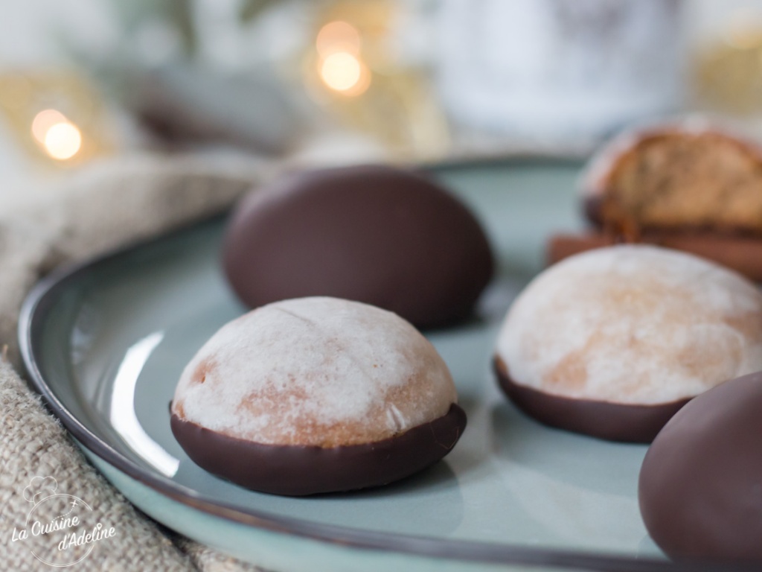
What's the real length of the round cookie at (317,398), longest dimension?
A) 13 cm
B) 5 cm
C) 22 cm
D) 8 cm
Answer: B
Tell me the distance between the camera and the round cookie at (317,398).
A) 23 cm
B) 40 cm
Answer: A
